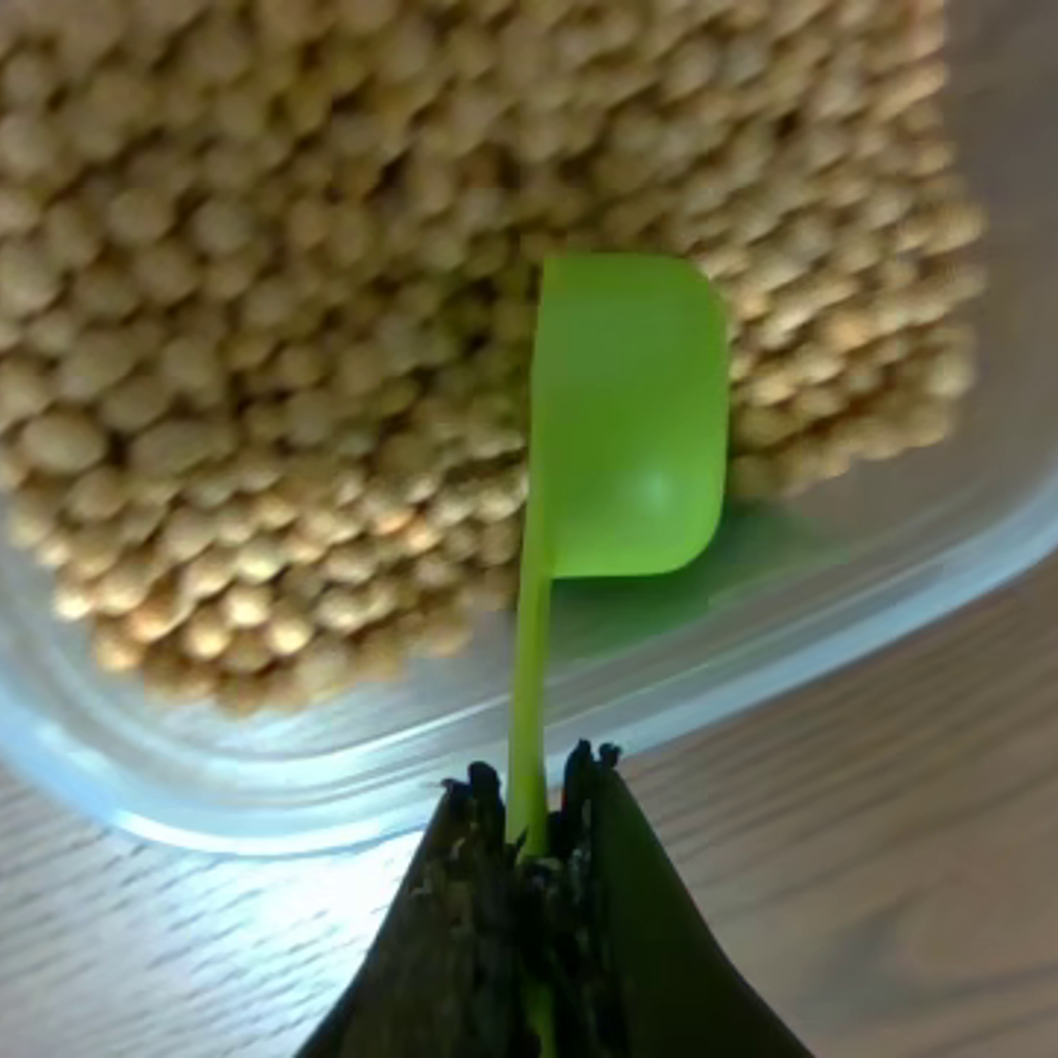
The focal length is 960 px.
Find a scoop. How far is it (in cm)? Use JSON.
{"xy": [627, 465], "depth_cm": 11.6}
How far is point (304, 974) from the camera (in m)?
0.21
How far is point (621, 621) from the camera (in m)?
0.13
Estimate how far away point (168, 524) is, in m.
0.12
